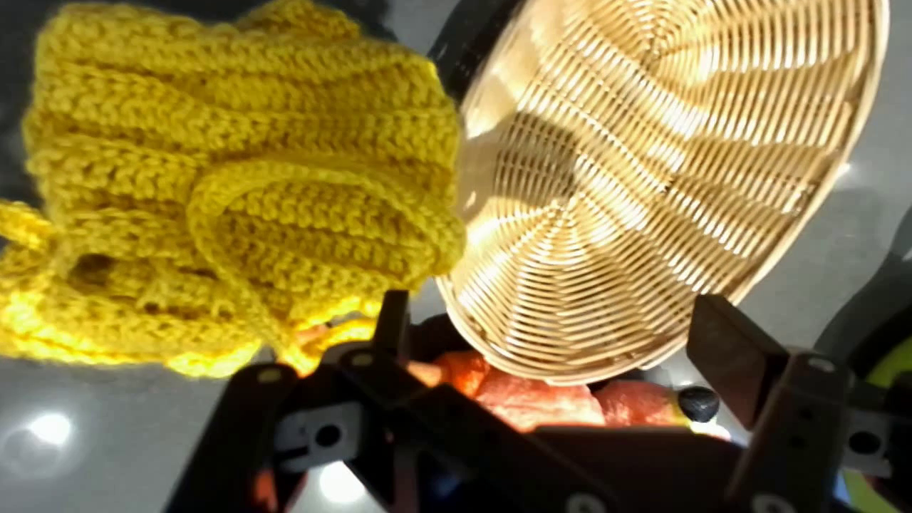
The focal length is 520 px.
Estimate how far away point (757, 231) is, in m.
0.243
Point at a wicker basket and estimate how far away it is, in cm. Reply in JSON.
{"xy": [666, 112], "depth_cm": 26.2}
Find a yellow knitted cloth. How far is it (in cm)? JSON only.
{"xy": [242, 144], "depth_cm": 18.3}
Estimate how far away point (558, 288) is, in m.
0.268
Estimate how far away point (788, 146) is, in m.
0.239
